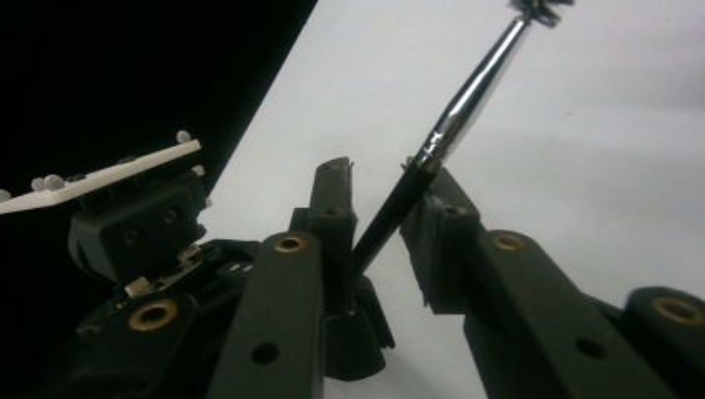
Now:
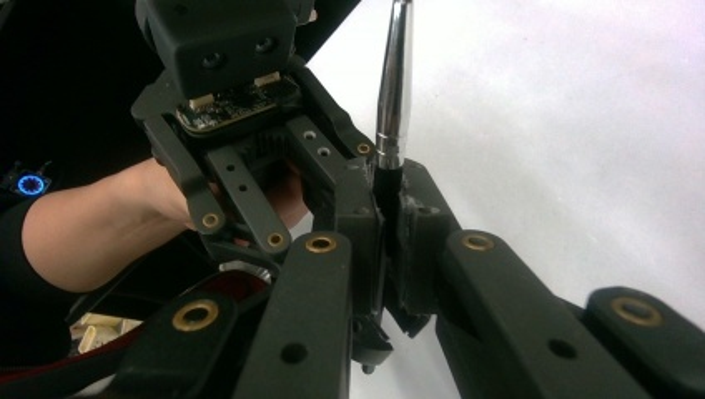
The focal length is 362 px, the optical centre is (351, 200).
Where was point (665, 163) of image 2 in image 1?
[515, 181]
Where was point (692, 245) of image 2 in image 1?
[555, 235]
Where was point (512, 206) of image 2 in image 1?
hidden
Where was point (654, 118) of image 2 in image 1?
[496, 151]
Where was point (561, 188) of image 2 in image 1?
hidden
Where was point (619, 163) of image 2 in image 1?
[486, 191]
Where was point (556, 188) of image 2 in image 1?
hidden
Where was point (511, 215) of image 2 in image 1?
hidden
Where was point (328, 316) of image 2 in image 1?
on the gripper
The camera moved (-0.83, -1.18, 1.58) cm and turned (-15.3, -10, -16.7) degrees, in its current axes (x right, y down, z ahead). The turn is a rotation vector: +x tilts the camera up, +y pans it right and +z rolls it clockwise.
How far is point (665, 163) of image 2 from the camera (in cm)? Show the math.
Match in image 1: (515, 181)
Lens distortion: small
Corrected for the turn = (515, 181) rotated by (15.3, 10, 16.7) degrees = (619, 141)
Disparity in x = 619 - 665 = -46 px
Pixels from centre = 619 - 351 = 268 px
Depth = (focal length * move right - pixels from centre * move ahead) / disparity = (362 * (-0.83) - 268 * 1.58) / (-46) = (-300.46 - 423.44) / (-46) = -723.9 / (-46) = 15.7 cm
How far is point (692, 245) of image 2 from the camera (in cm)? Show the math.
Match in image 1: (555, 235)
Lens distortion: small
Corrected for the turn = (555, 235) rotated by (15.3, 10, 16.7) degrees = (637, 211)
Disparity in x = 637 - 692 = -55 px
Pixels from centre = 637 - 351 = 286 px
Depth = (focal length * move right - pixels from centre * move ahead) / disparity = (362 * (-0.83) - 286 * 1.58) / (-55) = (-300.46 - 451.88) / (-55) = -752.34 / (-55) = 13.7 cm
